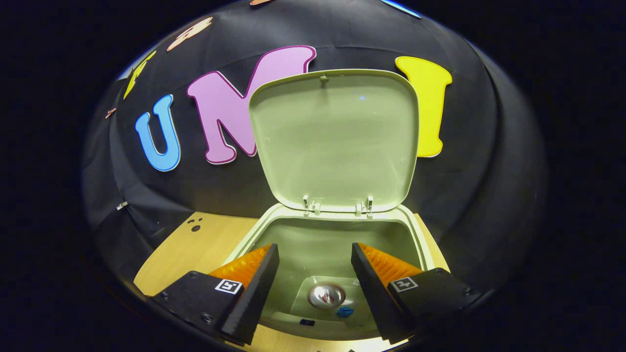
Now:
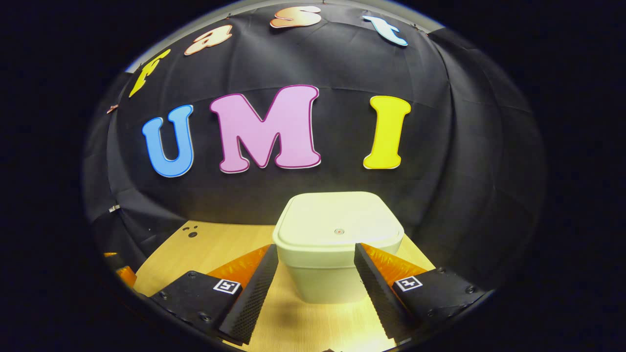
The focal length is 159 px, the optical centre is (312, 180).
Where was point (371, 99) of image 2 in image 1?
[397, 59]
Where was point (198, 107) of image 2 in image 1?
[177, 95]
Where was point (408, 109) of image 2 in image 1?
[449, 79]
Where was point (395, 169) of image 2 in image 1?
[434, 158]
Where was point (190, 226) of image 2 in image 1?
[196, 218]
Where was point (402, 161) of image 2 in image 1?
[444, 147]
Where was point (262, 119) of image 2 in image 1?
[243, 95]
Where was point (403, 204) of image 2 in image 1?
[436, 204]
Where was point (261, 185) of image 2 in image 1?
[256, 177]
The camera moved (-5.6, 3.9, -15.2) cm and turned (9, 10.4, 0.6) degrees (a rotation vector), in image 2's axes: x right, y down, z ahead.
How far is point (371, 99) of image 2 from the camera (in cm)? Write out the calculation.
Match in image 1: (397, 59)
Lens distortion: too large to triangulate
Depth by eye ~ 41.1 cm
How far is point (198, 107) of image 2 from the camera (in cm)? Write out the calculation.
Match in image 1: (177, 95)
Lens distortion: too large to triangulate
Depth by eye ~ 37.5 cm
